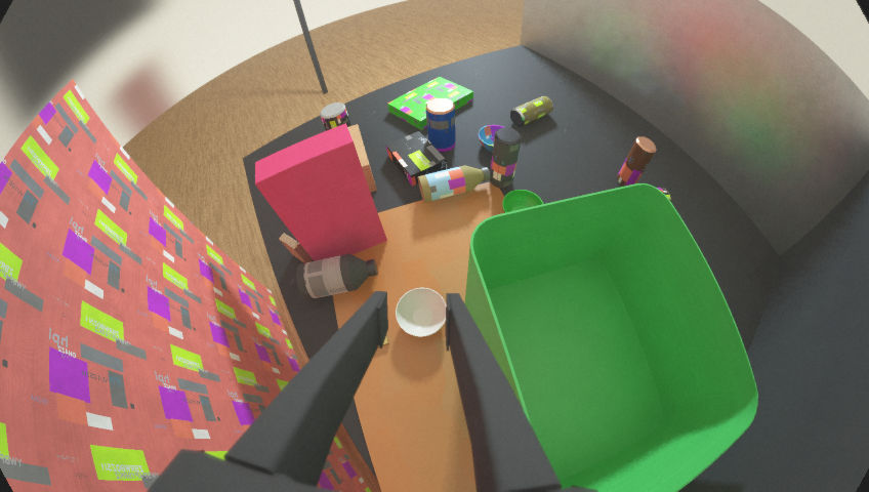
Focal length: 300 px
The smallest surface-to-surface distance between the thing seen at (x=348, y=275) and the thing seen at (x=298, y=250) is 0.021 m.
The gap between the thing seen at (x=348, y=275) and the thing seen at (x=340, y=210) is 0.007 m.
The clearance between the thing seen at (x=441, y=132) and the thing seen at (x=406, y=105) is 0.050 m.
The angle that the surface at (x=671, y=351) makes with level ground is 90°.
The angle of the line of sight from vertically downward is 30°.
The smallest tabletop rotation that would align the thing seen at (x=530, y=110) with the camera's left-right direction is 36°.
